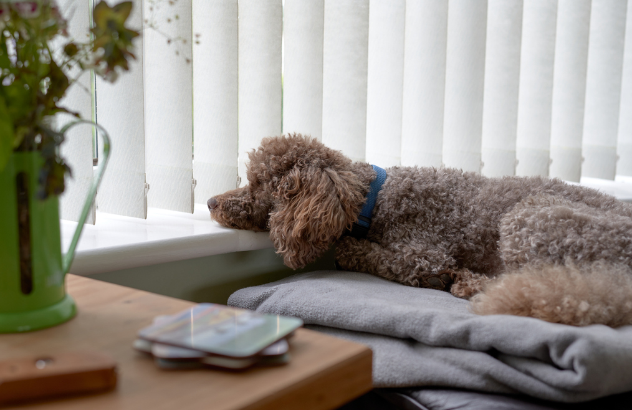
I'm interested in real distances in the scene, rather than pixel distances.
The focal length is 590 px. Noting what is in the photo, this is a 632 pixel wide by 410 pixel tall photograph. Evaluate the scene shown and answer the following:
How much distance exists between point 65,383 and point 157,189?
0.80 metres

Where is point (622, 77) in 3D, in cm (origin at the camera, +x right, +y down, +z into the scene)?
(104, -43, 200)

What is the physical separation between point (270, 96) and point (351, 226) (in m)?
0.34

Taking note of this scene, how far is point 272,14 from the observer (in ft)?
4.15

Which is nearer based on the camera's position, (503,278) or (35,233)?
(35,233)

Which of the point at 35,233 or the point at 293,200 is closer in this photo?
the point at 35,233

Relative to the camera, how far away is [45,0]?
1.76 feet

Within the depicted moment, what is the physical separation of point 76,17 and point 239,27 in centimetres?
34

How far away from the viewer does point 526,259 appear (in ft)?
3.56

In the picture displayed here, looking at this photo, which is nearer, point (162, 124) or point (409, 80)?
point (162, 124)

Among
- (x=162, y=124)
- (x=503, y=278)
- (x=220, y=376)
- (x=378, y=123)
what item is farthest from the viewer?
(x=378, y=123)

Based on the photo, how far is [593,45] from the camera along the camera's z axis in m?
1.91

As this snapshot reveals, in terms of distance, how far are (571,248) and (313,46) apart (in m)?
0.70

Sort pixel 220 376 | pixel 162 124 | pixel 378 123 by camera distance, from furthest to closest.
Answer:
pixel 378 123
pixel 162 124
pixel 220 376

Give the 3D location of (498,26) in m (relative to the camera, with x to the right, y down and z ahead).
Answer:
(0.52, -0.51, 1.69)

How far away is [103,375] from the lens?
0.48m

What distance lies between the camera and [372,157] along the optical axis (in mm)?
1555

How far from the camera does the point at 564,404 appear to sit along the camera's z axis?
0.77 meters

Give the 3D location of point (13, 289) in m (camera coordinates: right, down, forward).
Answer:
(-0.30, 0.08, 0.60)

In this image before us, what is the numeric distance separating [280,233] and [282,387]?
66 cm

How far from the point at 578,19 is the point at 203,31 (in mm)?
1221

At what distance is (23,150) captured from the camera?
0.58 meters

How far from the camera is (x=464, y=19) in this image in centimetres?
163
